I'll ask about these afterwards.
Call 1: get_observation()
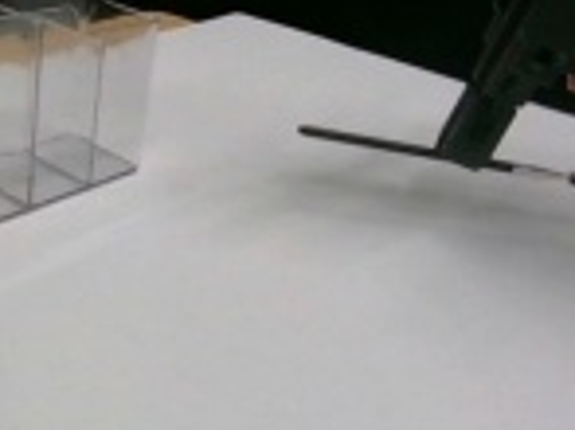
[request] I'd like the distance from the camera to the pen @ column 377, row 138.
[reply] approximately 56.0 cm
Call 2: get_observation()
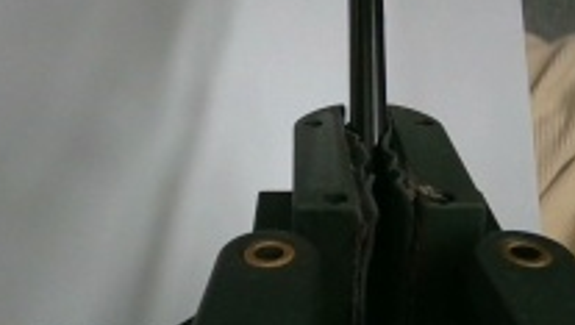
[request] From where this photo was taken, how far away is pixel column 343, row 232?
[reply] approximately 7.9 cm
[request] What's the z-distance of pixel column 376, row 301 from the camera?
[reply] approximately 8.8 cm
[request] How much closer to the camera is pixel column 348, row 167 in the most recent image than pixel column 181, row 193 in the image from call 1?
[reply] 36.5 cm
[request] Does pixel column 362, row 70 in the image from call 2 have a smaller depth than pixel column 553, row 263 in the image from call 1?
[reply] yes
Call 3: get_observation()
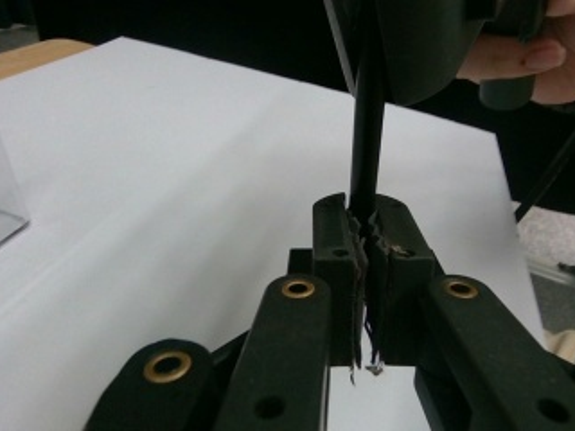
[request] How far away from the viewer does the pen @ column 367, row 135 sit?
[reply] approximately 9.0 cm
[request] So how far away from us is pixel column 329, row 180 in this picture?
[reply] approximately 33.8 cm
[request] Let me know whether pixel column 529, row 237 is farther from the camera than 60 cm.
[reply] yes
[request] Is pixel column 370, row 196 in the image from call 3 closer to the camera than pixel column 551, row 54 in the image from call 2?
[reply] yes
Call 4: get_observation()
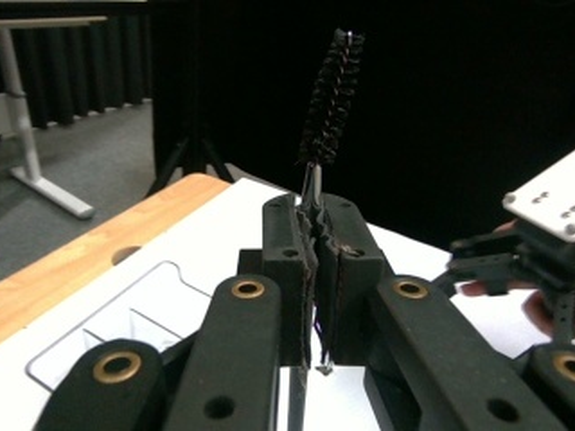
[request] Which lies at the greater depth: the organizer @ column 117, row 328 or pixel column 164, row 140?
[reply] pixel column 164, row 140
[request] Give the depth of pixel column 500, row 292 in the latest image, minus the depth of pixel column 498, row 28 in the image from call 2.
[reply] 10.0 cm
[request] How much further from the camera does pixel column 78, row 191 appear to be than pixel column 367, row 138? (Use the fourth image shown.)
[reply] approximately 65.1 cm
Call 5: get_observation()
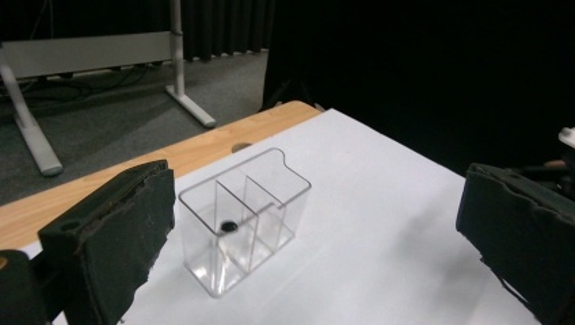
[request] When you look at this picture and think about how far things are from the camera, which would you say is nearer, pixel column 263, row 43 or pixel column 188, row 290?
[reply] pixel column 188, row 290
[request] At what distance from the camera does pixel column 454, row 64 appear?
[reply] approximately 87.4 cm
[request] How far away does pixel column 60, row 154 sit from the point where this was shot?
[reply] approximately 129.3 cm
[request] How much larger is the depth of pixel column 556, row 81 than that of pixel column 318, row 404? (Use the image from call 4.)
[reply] approximately 43.1 cm
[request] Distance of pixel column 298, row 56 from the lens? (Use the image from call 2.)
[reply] approximately 20.4 cm
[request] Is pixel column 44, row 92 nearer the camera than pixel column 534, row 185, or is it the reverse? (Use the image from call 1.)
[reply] pixel column 44, row 92
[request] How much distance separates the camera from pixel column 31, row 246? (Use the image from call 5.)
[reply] approximately 30.5 cm
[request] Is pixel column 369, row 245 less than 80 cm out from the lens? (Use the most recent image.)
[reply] yes
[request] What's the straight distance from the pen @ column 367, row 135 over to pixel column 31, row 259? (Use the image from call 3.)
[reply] approximately 22.4 cm
